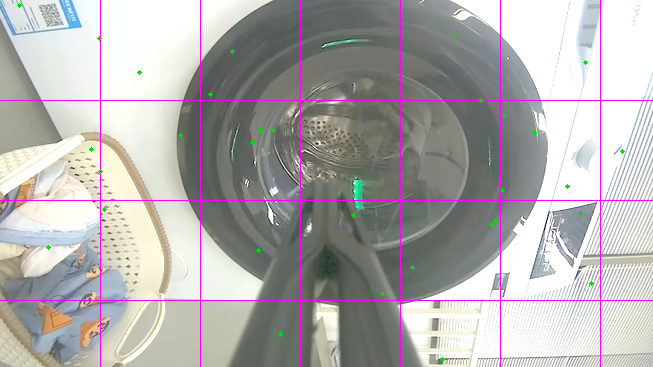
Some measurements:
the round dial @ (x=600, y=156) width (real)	53 millimeters
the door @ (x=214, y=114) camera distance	439 millimeters
